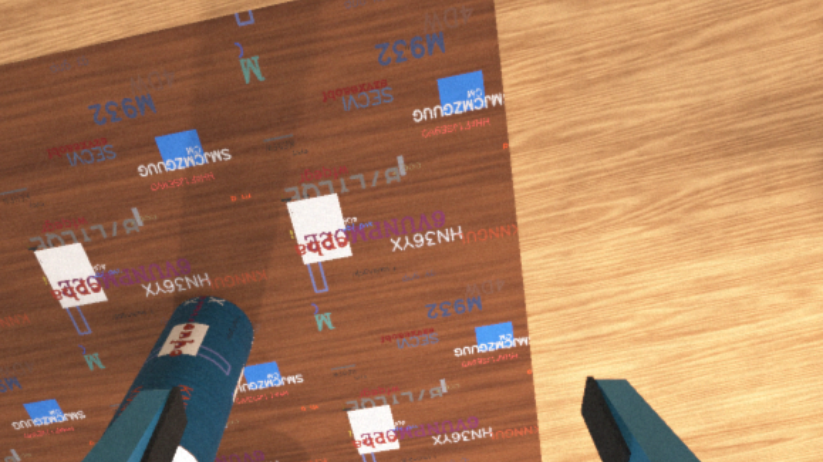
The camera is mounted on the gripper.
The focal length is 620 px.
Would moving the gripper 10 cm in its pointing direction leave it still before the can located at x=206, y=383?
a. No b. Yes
b
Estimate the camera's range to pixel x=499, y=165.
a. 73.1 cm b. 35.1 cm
b
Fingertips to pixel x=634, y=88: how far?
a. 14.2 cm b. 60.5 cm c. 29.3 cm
c
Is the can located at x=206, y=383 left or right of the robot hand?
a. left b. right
a
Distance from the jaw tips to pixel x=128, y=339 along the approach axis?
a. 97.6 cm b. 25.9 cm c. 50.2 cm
b
